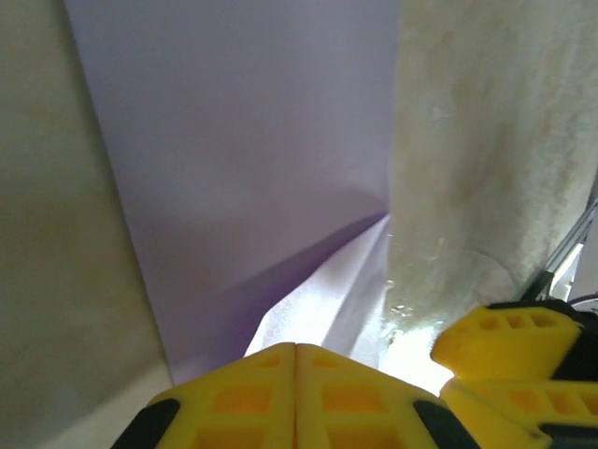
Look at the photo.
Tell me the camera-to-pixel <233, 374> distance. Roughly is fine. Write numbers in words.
seven centimetres
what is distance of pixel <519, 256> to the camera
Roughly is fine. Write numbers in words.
thirty-two centimetres
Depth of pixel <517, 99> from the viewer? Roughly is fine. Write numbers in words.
twenty-one centimetres
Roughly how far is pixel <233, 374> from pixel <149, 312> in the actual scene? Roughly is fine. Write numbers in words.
three centimetres
